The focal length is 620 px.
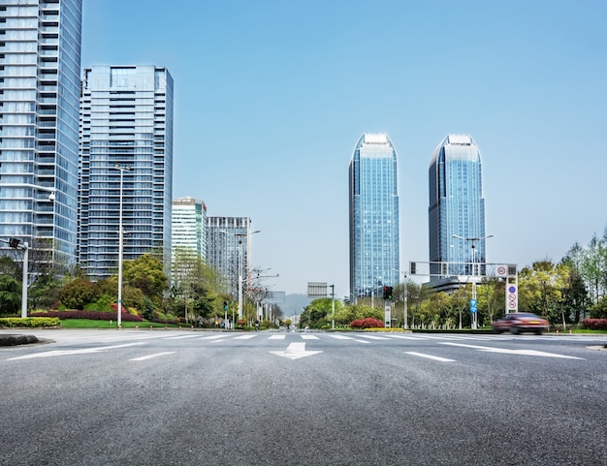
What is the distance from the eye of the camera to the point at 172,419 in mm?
4117

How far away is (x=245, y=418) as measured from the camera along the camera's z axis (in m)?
4.18

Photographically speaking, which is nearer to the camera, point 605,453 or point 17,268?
point 605,453

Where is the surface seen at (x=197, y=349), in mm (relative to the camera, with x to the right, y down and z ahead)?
(-2106, 2308, 12352)

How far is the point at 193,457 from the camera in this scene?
320 centimetres

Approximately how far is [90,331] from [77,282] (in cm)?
2467

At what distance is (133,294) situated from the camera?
67.5 m

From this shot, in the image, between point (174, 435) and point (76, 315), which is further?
point (76, 315)

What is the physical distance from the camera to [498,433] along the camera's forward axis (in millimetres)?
3660

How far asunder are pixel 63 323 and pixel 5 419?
48.8 meters

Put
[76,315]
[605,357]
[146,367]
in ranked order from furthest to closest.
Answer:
[76,315]
[605,357]
[146,367]

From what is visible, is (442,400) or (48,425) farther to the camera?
(442,400)

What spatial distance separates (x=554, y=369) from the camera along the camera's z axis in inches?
264

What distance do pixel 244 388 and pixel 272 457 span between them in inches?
98.0

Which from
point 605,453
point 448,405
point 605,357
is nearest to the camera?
point 605,453

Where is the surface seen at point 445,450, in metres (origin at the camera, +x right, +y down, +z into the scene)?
(0.75, 1.15, 3.31)

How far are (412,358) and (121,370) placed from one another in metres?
3.96

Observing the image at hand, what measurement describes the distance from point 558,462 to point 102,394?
367 centimetres

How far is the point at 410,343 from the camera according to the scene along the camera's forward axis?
48.8 feet

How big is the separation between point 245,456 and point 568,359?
6290 millimetres

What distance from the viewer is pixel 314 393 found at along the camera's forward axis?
5266mm

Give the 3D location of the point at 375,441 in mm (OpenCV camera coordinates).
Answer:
(405, 1170, 3494)

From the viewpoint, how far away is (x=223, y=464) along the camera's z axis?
307cm
